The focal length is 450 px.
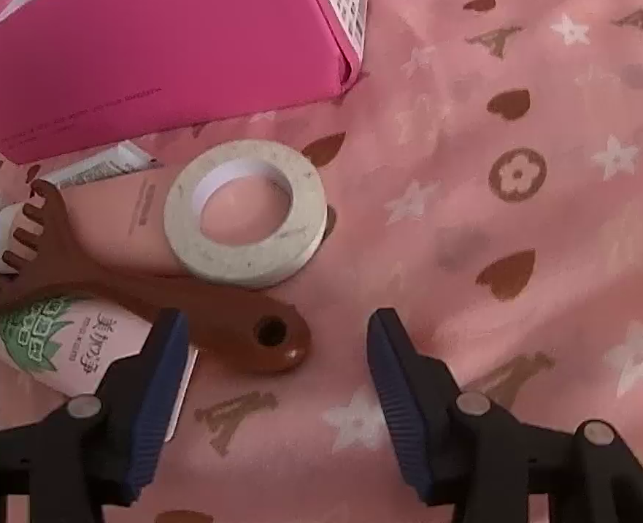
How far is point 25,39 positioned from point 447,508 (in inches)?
10.37

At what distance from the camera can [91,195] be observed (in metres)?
0.186

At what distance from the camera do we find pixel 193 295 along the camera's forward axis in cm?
14.3

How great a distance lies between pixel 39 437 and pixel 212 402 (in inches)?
2.83

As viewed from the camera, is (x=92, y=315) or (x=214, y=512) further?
(x=92, y=315)

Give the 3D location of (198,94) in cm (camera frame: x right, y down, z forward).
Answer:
(-6.0, -8.1, 20.3)

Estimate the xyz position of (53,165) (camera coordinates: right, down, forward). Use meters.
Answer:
(-0.187, -0.064, 0.269)

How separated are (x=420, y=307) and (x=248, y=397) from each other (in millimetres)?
58

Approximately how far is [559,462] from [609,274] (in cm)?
6.4

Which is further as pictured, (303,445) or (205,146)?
(205,146)

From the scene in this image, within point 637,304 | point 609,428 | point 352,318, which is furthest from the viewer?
point 352,318

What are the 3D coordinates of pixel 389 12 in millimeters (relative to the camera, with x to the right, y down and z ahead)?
(39, -130, 210)

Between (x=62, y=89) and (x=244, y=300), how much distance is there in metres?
0.175

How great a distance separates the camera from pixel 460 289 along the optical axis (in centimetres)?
12.7

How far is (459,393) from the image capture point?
8.9cm

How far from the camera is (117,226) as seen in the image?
172 millimetres

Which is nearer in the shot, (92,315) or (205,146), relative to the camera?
(92,315)

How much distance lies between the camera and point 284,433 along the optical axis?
123 mm

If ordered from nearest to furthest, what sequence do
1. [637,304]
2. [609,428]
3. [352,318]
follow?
[609,428], [637,304], [352,318]

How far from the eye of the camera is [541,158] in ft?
0.459

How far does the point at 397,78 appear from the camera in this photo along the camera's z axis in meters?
0.183

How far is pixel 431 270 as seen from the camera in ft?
0.442

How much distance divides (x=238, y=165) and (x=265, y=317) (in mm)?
64
